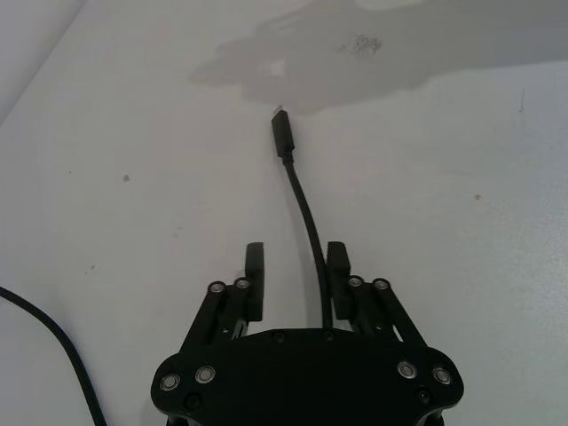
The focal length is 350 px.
Question: I'd like the distance from the camera to the plug. In centimetres, please. If it isn't there, say N/A.
Answer: Around 20.1 cm.

